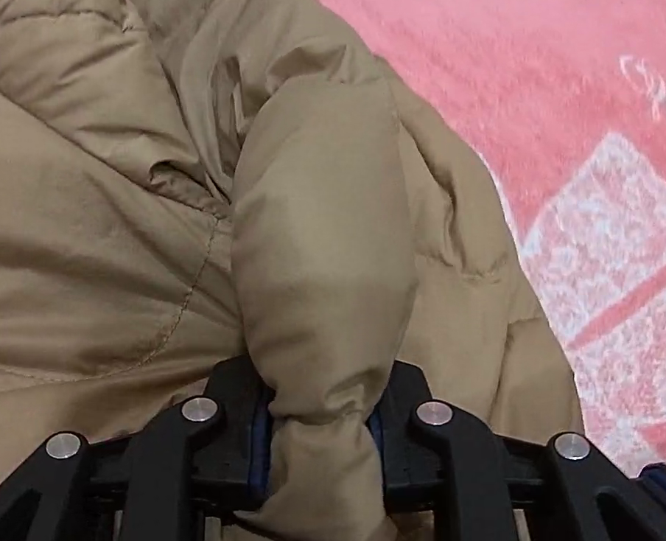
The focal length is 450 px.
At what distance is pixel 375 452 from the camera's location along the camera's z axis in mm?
77

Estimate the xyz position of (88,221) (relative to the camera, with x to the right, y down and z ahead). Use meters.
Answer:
(-0.074, -0.013, 0.122)

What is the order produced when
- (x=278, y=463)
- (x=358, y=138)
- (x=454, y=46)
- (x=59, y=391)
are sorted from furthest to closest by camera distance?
(x=454, y=46), (x=59, y=391), (x=358, y=138), (x=278, y=463)

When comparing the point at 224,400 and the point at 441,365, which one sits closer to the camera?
the point at 224,400

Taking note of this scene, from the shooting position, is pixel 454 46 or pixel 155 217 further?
pixel 454 46

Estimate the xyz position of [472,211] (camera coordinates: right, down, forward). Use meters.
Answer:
(0.048, -0.020, 0.151)

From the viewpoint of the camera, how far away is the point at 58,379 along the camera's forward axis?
12.3 cm

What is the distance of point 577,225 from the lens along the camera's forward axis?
224 millimetres

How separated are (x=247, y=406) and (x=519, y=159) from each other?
222 millimetres

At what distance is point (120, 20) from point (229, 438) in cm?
14.2

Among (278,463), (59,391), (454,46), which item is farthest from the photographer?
(454,46)

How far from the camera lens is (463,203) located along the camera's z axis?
0.496ft

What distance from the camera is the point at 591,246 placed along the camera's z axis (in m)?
0.219

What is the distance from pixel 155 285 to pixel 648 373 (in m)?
0.226

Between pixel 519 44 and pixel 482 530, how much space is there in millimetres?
338

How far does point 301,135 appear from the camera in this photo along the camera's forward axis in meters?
0.096

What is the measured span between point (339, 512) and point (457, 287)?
8.7 centimetres

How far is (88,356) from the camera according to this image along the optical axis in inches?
4.89

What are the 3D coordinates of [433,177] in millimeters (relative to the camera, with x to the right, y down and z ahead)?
(36, -32, 156)

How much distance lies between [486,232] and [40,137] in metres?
0.153

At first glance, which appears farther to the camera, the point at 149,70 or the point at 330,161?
the point at 149,70

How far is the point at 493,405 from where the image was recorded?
0.419 ft

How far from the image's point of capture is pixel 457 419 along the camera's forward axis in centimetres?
7.9
